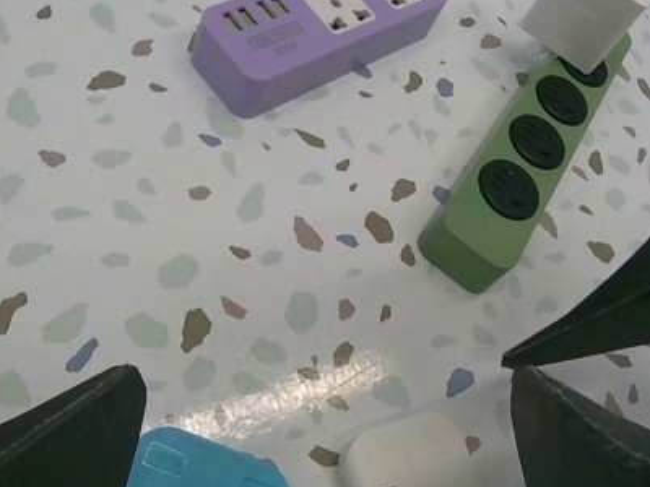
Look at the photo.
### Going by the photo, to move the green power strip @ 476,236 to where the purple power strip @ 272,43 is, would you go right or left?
left

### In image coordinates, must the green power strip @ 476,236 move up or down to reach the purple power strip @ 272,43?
up

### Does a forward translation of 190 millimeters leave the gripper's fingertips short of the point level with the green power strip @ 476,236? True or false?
false

